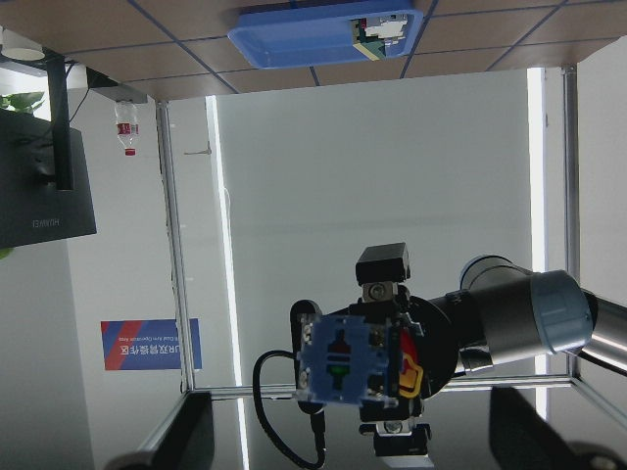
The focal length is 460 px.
Q: From where this photo was taken, how far away is the spot at <512, 308>? Tell me briefly.
A: Looks like 41.0 centimetres.
Q: Depth comparison between the spot at <420, 399> and the spot at <78, 176>: which is farther? Answer in a sentence.
A: That would be the spot at <78, 176>.
Q: Tell me the distance between the spot at <512, 308> and the spot at <523, 277>. Tell me briefly.
A: ~4.2 centimetres
Q: Estimate the camera's range to the spot at <303, 244>. Tell me briefly.
A: Estimated at 254.0 centimetres.
Q: depth check: the spot at <523, 277> vs the spot at <511, 23>, which is farther
Answer in a sentence.
A: My answer is the spot at <511, 23>.
Q: Please report the distance between the lens and the spot at <321, 145>. Tell me briefly.
A: About 246.3 centimetres from the camera.
Q: Tell me the distance between the spot at <78, 176> and the spot at <321, 145>. Answer in a sentence.
A: The distance is about 140.2 centimetres.
